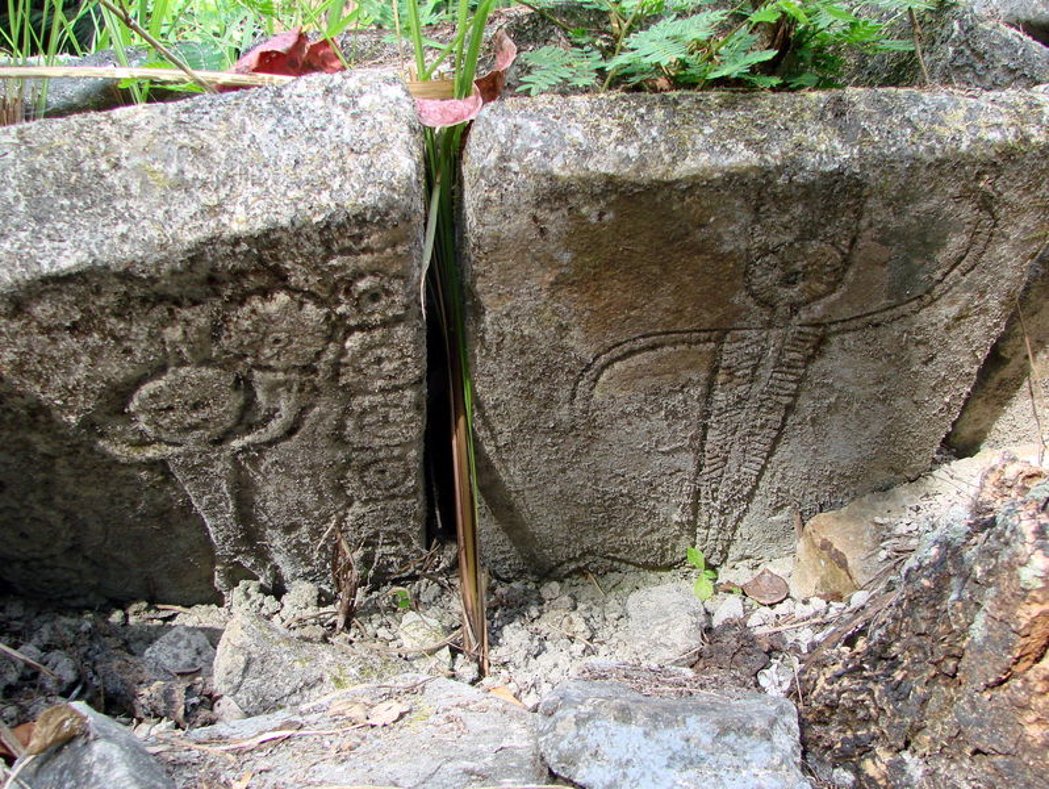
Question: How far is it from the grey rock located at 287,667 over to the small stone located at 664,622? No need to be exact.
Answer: Estimated: 32 centimetres.

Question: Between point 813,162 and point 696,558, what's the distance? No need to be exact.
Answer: roughly 40 centimetres

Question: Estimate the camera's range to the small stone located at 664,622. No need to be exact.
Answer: The camera is 98 centimetres from the small stone located at 664,622.

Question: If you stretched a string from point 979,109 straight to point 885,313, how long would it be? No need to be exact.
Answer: Around 16 centimetres, point to point.

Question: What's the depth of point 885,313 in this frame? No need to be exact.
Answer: The camera is 85 centimetres from point 885,313.

